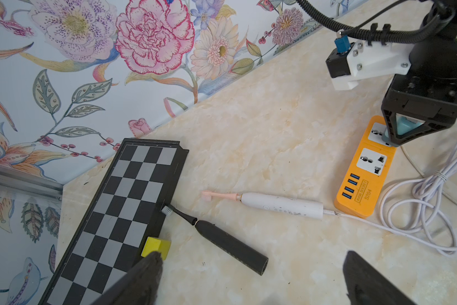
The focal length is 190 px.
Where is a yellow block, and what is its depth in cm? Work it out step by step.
Pixel: (155, 245)
Opposite edges: (144, 246), (168, 251)
Size in the image = √((168 - 144)² + (251 - 246)²) = 25 px
Physical size ≈ 4.0 cm
Depth = focal length × physical size / size in the image = 190 × 4.0 / 25 = 30.4 cm
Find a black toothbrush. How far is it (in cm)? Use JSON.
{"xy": [229, 245], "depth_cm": 29.1}
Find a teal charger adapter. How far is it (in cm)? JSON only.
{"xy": [405, 127], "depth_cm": 22.4}
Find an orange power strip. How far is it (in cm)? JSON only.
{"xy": [364, 170], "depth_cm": 28.0}
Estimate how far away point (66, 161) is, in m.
0.464
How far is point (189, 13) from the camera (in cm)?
36.2
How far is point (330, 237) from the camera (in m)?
0.281
